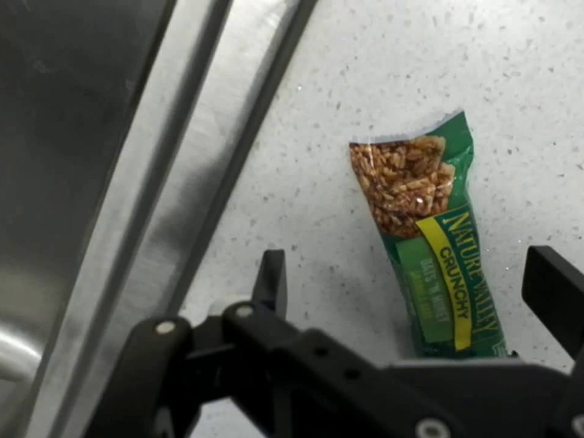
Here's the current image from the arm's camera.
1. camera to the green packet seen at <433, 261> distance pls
Approximately 18.5 centimetres
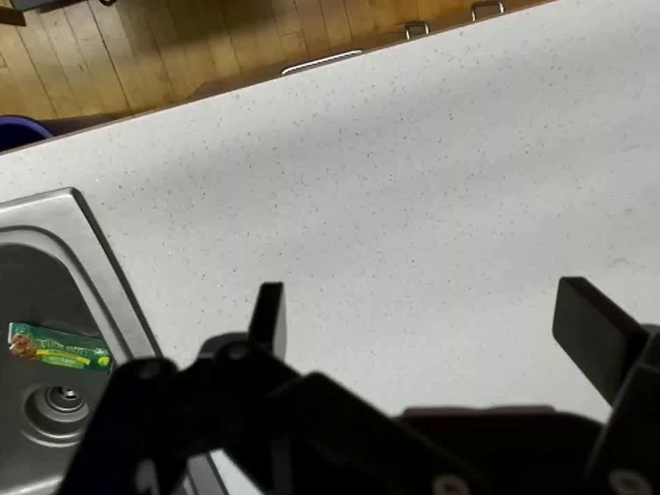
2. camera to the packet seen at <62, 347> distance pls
Approximately 64.5 centimetres
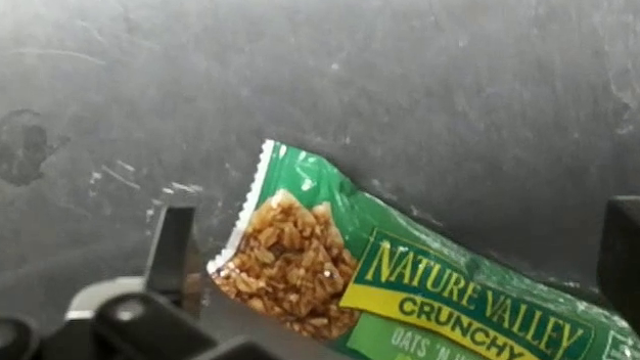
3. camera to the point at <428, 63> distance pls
Approximately 22.1 centimetres
